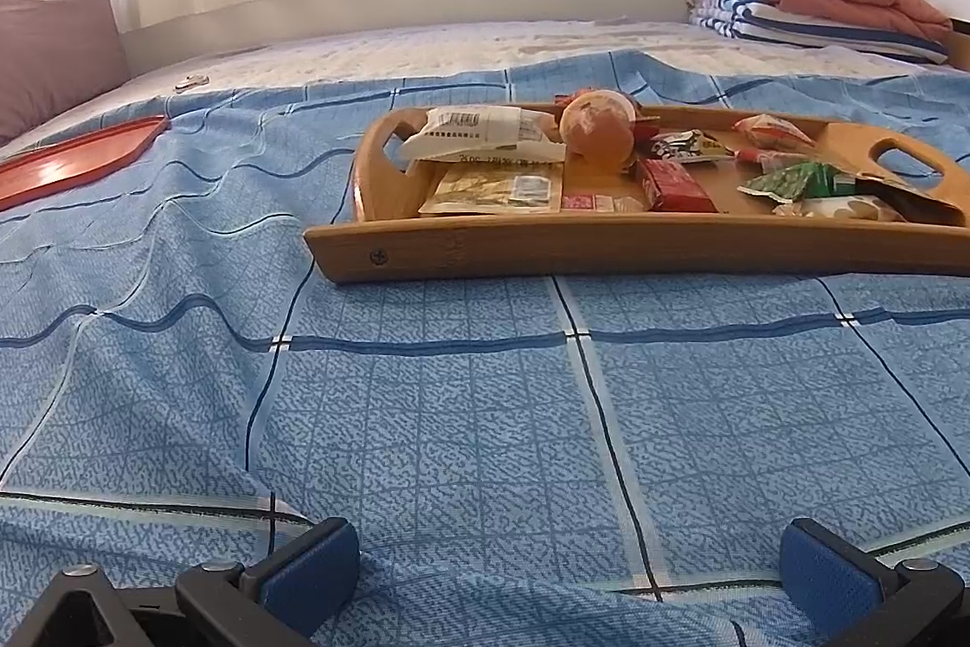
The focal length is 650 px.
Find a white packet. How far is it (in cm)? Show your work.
Pixel: (482, 135)
Edge pixels: (412, 135), (547, 134)
Size in the image = sqrt((547 - 412)**2 + (135 - 134)**2) = 135 px
Actual size ~ 7.8 cm
Depth = focal length * actual size / size in the image = 650 * 7.8 / 135 = 37.6 cm
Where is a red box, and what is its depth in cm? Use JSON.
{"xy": [677, 186], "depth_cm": 30.9}
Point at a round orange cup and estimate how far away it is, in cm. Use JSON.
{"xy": [597, 124], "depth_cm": 36.7}
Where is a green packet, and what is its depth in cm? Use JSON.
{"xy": [793, 180], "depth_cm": 32.1}
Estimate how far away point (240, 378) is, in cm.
19.4
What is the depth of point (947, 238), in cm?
27.9
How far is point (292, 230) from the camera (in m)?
0.287
